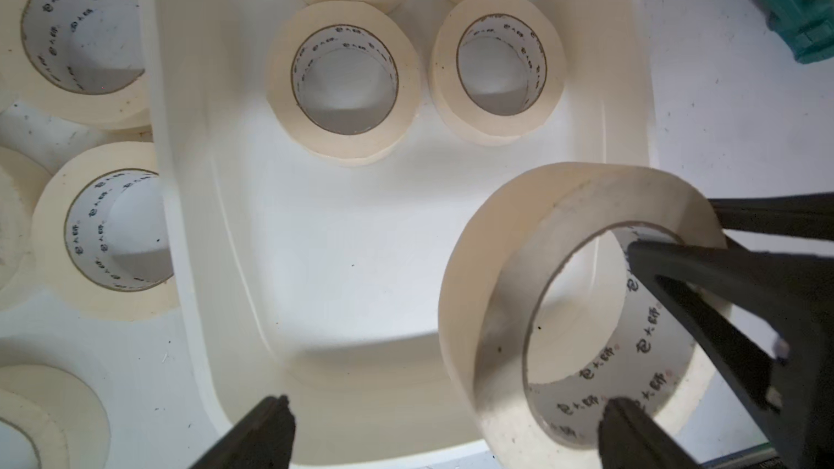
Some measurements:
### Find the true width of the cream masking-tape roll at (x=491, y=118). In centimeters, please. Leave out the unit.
12.1

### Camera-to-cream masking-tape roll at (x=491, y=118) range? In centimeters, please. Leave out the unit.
30.4

